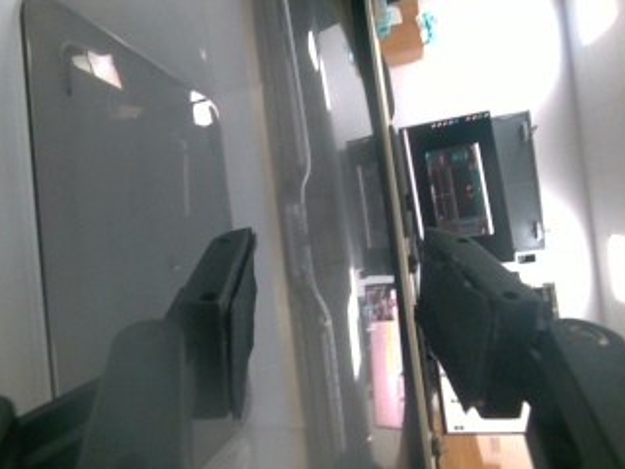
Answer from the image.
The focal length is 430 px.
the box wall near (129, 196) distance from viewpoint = 20 cm
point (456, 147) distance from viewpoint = 171 cm
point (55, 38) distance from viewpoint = 17 cm
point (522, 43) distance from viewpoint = 375 cm
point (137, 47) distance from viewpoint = 22 cm
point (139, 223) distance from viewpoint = 20 cm
